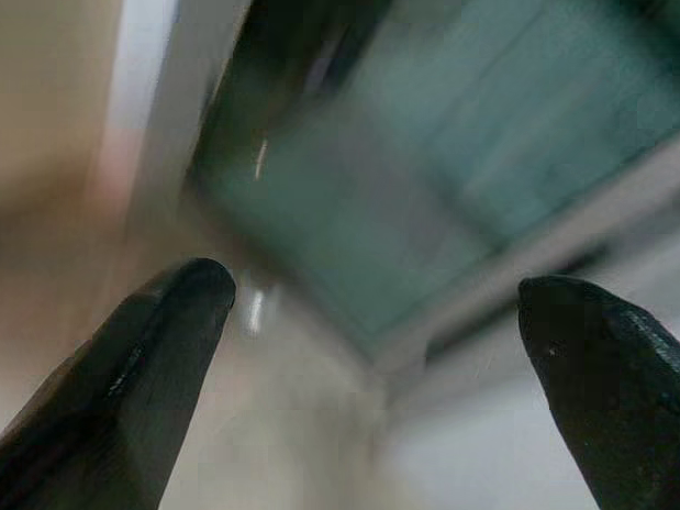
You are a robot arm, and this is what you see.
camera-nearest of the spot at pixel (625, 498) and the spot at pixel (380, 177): spot at pixel (625, 498)
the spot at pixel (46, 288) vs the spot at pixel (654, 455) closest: spot at pixel (654, 455)
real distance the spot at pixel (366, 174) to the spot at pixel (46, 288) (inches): 24.9
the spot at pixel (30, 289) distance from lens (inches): 31.5
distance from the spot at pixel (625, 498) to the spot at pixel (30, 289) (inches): 37.5
